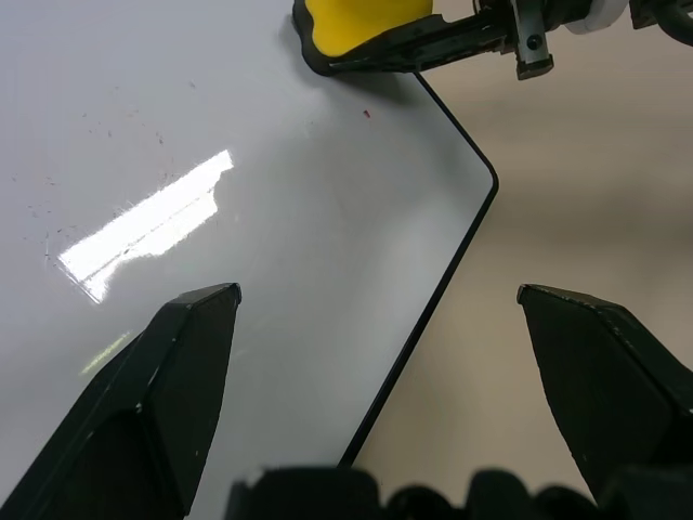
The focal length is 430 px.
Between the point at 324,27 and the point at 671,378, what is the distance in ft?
0.57

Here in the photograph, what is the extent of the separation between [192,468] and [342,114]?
16.2 cm

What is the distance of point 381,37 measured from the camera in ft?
0.58

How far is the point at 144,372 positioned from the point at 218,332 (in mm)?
26

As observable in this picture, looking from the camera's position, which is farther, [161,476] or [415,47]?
[415,47]

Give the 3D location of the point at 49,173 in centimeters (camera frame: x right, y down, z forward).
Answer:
(-9.0, -2.7, 12.8)

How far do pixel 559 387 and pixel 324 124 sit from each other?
14.4 centimetres

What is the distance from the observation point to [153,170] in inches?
5.73

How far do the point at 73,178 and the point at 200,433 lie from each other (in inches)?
3.91

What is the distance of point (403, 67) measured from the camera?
0.614ft

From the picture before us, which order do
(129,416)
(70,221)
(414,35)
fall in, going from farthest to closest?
(414,35), (70,221), (129,416)

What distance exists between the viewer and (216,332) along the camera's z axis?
0.09 meters

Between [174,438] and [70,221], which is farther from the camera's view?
[70,221]

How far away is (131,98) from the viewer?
14.7 cm

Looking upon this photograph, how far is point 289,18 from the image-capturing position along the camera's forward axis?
0.19 metres

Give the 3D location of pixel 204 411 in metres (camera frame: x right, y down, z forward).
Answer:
(-0.026, 0.027, 0.077)

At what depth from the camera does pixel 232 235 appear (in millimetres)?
155

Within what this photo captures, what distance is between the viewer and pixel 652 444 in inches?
2.46

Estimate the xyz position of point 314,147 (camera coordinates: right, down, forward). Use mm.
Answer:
(-14, -49, 184)

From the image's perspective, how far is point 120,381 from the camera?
6.1 cm

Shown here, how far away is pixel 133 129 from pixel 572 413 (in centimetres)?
15.2

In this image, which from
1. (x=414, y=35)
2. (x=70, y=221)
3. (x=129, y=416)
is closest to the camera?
(x=129, y=416)

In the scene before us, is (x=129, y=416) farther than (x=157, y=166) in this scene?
No
